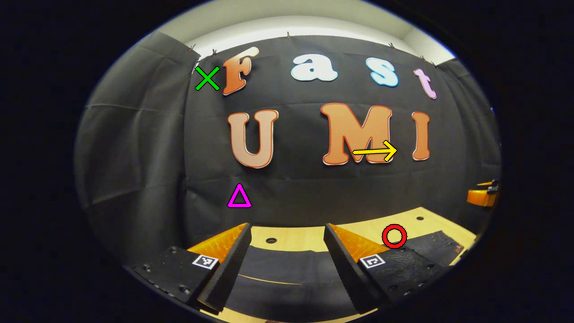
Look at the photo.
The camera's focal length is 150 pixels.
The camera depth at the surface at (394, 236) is 47.1 centimetres.
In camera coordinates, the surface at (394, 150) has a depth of 61.3 centimetres.
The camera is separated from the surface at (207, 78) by 73.1 centimetres.
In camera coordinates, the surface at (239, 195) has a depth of 85.4 centimetres.
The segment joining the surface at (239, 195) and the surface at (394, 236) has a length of 93.7 centimetres.
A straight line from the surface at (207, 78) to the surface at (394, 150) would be 130.5 centimetres long.
